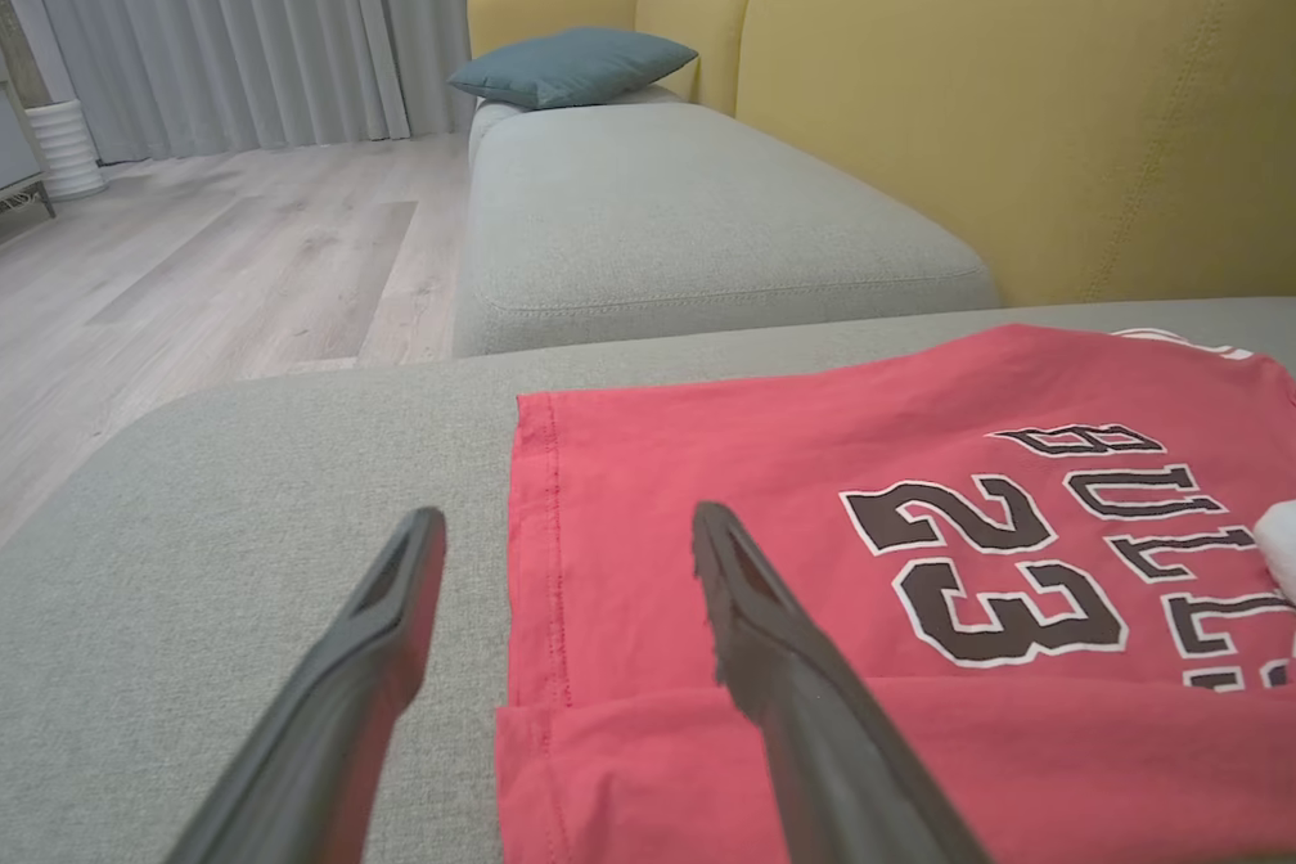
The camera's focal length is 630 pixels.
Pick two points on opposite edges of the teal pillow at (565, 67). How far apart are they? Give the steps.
Real size ≈ 64.7 cm
Edges: (450, 78), (695, 56)
Size in the image = √((695 - 450)² + (78 - 56)²) = 246 px
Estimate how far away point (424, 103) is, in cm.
328.8
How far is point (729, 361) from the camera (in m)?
0.400
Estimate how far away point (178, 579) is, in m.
0.278
